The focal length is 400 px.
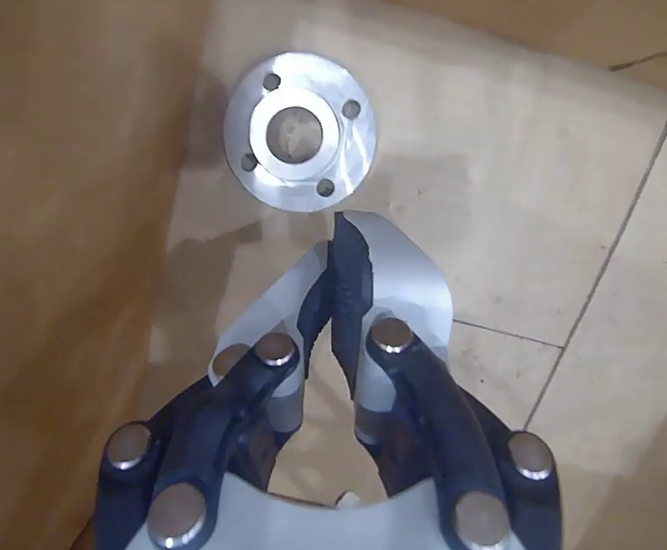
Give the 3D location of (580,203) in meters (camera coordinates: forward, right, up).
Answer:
(0.155, 0.097, 0.028)

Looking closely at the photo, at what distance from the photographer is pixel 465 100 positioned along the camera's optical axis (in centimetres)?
14.4

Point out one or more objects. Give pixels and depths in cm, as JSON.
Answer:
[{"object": "flange", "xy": [302, 131], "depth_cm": 15.1}]

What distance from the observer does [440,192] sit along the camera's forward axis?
155 mm

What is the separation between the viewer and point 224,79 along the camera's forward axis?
145mm

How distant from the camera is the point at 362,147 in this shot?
0.149 m

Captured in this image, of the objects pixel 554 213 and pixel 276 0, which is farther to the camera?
pixel 554 213

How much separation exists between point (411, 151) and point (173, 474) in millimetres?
128

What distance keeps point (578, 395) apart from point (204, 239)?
0.589 feet

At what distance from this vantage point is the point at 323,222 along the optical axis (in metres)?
0.161

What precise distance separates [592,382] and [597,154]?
102 millimetres

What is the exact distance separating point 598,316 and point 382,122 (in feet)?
0.406

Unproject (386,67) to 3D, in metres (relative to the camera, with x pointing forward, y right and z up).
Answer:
(0.141, 0.018, 0.076)

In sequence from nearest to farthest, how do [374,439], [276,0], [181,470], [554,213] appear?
[181,470]
[374,439]
[276,0]
[554,213]

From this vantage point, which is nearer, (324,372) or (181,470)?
(181,470)

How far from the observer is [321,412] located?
0.189 metres

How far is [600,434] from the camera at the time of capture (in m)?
0.188

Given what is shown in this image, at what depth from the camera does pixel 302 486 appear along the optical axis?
0.202 metres
